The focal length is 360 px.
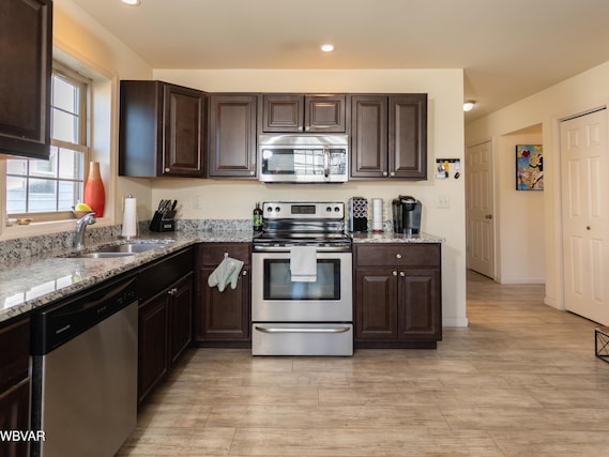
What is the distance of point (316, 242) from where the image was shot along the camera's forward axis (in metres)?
2.77

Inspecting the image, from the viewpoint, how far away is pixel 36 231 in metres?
2.01

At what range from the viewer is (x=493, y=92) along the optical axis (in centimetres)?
428

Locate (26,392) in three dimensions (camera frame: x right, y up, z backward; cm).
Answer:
(-84, -49, -107)

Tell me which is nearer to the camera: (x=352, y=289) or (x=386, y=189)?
(x=352, y=289)

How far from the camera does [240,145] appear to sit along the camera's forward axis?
10.4 ft

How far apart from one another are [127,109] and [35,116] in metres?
1.48

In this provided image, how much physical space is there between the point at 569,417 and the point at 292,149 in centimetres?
255

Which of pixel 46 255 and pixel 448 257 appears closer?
pixel 46 255

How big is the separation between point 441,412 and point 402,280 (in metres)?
1.03

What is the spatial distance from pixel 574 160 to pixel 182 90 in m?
3.95

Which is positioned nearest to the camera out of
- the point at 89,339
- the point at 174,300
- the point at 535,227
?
the point at 89,339

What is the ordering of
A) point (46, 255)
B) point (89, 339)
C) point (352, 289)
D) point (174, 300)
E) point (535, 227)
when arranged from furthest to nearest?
point (535, 227) > point (352, 289) > point (174, 300) > point (46, 255) > point (89, 339)

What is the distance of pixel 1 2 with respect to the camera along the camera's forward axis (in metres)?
1.33

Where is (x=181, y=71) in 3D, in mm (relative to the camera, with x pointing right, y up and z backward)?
(-1198, 1529, -3474)

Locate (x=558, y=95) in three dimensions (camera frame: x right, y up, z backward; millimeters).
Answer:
(2774, 1452, -3968)

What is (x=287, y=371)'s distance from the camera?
8.24 ft

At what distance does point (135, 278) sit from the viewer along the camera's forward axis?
173 cm

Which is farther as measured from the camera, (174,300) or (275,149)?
(275,149)

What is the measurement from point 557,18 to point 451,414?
9.03ft

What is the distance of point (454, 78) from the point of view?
3.47 metres

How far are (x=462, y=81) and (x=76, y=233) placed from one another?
3517 mm

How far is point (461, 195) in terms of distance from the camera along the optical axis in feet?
11.4
